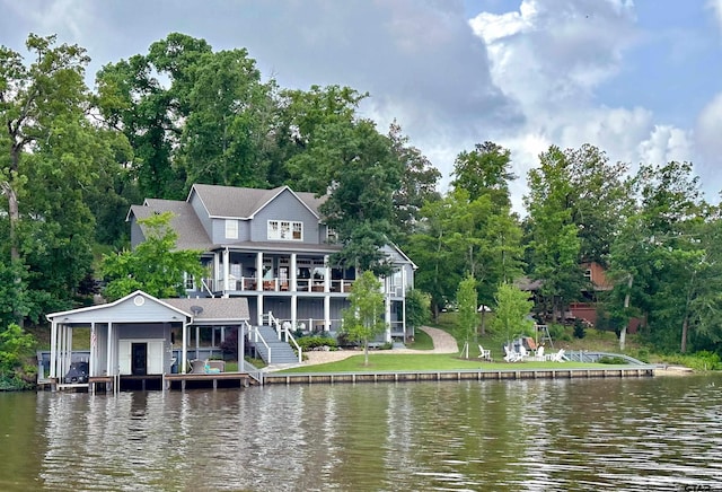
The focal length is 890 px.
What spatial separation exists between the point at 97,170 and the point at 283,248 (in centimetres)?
1282

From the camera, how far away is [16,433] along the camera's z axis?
25.8 metres

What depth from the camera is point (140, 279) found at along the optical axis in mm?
49188

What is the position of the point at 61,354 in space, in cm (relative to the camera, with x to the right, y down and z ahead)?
(-1453, 528, 4331)

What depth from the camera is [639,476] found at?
18703 mm

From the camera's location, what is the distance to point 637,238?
65000mm

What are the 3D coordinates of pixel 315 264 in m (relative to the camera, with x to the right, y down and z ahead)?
(-3.10, 1.26, 60.53)

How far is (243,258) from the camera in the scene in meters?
58.6

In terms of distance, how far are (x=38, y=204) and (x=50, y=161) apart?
282 cm

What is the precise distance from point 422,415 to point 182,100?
4797 centimetres

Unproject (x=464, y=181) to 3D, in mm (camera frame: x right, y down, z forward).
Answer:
(8678, -5453, 75062)

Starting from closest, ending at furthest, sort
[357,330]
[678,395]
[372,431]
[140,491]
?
[140,491]
[372,431]
[678,395]
[357,330]

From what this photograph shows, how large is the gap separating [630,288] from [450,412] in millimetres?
38160

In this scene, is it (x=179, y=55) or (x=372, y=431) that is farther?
(x=179, y=55)

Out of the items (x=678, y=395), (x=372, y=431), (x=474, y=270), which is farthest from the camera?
(x=474, y=270)

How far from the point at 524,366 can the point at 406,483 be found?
3491 cm

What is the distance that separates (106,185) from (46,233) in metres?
20.9

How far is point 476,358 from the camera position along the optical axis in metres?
55.3

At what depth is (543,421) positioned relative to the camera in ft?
93.2

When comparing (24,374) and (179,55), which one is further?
(179,55)

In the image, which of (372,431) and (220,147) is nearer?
(372,431)

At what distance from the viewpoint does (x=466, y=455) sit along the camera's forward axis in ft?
70.7

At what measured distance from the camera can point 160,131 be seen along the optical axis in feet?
244
